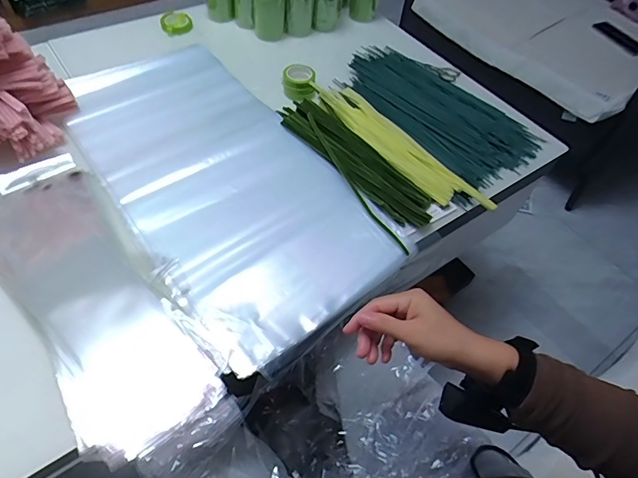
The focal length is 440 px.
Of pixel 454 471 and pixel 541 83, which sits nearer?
pixel 454 471

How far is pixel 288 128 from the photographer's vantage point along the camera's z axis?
2.486ft

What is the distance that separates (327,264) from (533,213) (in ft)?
3.690

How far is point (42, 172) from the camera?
25.87 inches

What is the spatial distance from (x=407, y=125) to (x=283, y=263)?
15.11 inches

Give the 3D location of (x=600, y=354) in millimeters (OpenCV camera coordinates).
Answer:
(792, 325, 1230)

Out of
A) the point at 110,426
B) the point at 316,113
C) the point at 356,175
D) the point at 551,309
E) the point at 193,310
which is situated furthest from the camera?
the point at 551,309

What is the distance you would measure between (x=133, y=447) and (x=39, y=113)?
0.553 meters

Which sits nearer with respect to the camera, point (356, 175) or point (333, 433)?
point (333, 433)

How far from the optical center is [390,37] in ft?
3.248

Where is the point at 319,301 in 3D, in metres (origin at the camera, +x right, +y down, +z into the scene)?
(0.001, 0.084, 0.587)

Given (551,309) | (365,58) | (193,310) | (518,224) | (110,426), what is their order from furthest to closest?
(518,224), (551,309), (365,58), (193,310), (110,426)

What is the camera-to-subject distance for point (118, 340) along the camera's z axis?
19.94 inches

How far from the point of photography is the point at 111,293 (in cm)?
53.9

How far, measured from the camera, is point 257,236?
635mm

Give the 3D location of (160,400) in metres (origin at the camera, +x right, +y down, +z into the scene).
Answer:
(-0.172, 0.175, 0.474)

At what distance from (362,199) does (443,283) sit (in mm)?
590

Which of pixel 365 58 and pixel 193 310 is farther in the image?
pixel 365 58

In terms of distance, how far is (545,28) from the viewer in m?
1.352

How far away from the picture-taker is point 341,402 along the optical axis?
63.1 centimetres

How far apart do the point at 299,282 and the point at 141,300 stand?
20.0cm

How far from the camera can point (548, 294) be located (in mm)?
1304

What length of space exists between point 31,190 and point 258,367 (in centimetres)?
42.6
